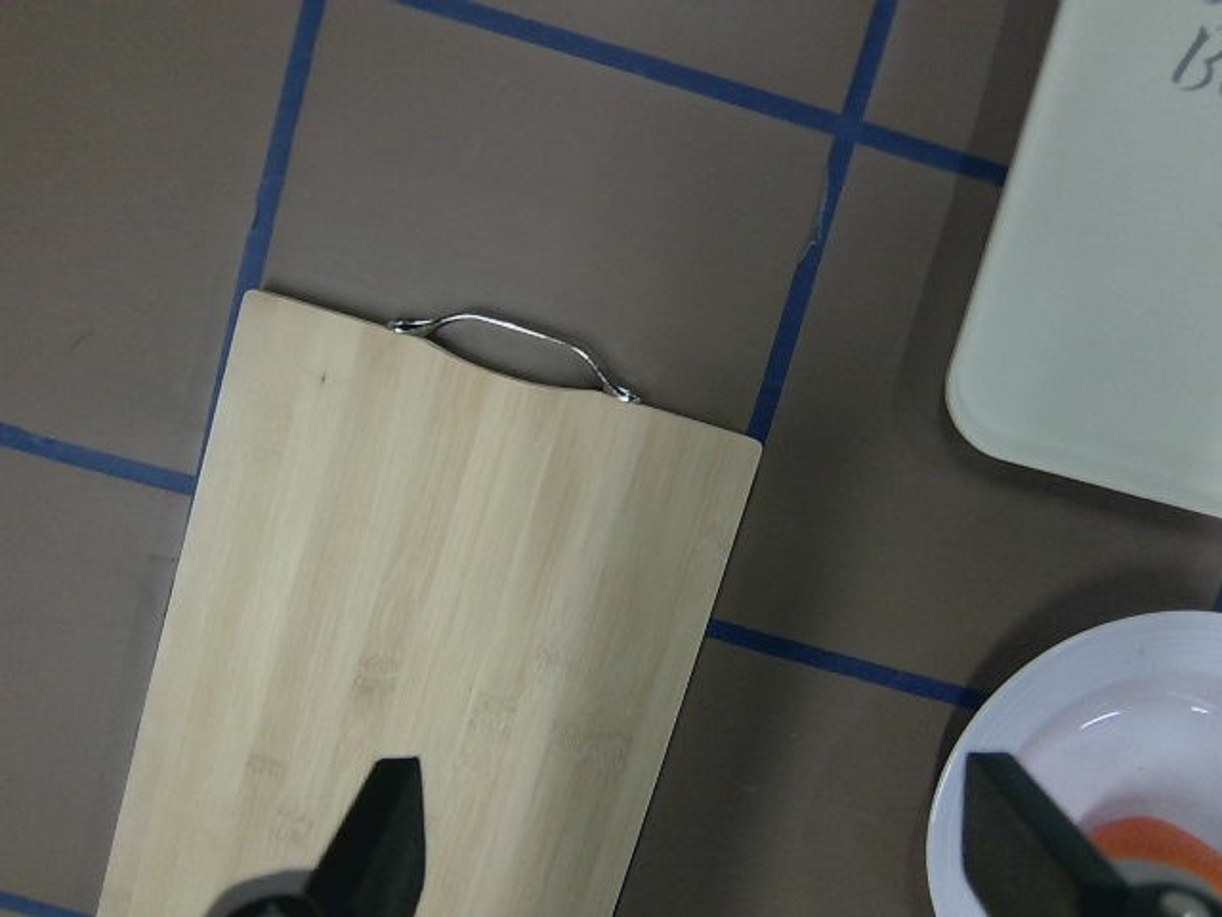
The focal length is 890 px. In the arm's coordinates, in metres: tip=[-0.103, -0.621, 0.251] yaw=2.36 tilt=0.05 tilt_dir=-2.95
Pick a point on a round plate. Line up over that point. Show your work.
Round plate: at (1114, 717)
Where the gripper would land: (631, 547)
Error right in the picture ≈ 0.228 m
Error up in the picture ≈ -0.086 m
Picture right, in the arm's axes = (cos(yaw), sin(yaw)) = (cos(2.36), sin(2.36)) = (-0.710, 0.704)
Picture up, in the arm's axes = (-sin(yaw), cos(yaw)) = (-0.704, -0.710)
Move = error right × picture right + error up × picture up = 0.228 × (-0.710, 0.704) + (-0.086) × (-0.704, -0.710) = (-0.101, 0.222) m
Goal = tip + move = (-0.103, -0.621) + (-0.101, 0.222) = (-0.204, -0.399) m
Length of the move = √((-0.101)² + 0.222²) = 0.244 m
Lined up already (within 0.02 m)? 0.244 ≥ 0.02, so no
